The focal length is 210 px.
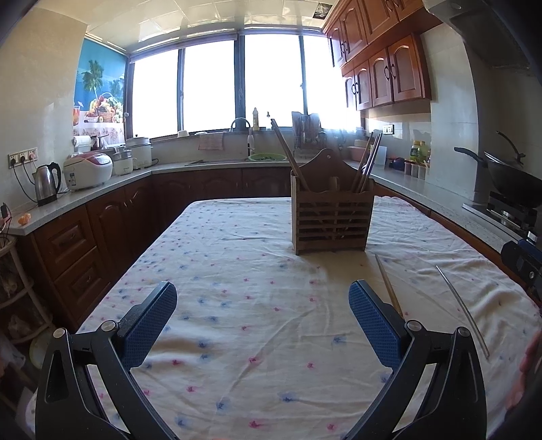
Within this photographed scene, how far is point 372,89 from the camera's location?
1.163 m

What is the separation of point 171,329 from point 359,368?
0.208 m

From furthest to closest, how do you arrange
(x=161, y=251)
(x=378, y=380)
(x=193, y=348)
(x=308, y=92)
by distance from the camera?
(x=308, y=92) > (x=161, y=251) > (x=193, y=348) > (x=378, y=380)

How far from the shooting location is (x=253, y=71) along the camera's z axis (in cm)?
176.3

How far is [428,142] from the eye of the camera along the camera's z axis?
966mm

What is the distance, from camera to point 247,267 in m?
0.331

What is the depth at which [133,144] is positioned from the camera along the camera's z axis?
60.89 inches

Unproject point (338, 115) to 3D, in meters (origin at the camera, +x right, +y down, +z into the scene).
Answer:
(0.817, -1.124, 1.884)

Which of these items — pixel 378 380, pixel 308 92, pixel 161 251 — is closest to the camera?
pixel 378 380

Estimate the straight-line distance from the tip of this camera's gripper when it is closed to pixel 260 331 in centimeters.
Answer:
11.7

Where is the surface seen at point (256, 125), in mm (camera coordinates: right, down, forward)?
(-42, -904, 1802)

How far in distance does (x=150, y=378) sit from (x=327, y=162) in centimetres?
42.4

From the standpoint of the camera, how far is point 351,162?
1.478m

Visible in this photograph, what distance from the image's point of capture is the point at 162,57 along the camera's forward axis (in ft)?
5.379

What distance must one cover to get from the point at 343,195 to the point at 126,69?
107.98 inches

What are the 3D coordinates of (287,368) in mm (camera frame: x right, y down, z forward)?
(25, 140, 163)

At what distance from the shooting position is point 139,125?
1.935 meters

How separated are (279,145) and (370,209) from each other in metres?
1.651

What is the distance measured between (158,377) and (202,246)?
0.909 feet

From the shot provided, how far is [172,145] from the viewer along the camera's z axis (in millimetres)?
1881

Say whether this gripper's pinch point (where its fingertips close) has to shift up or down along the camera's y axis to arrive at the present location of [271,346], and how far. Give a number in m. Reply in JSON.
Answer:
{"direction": "down", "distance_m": 0.094}

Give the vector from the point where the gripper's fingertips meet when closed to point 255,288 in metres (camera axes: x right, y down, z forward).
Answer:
(-0.007, 0.058, 0.152)

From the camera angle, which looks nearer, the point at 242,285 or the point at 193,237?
the point at 242,285

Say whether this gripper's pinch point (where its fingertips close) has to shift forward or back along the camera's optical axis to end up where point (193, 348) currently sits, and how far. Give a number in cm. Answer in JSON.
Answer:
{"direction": "forward", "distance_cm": 5.4}

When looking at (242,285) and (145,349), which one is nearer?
(145,349)

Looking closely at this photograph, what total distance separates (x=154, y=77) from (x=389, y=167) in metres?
2.543
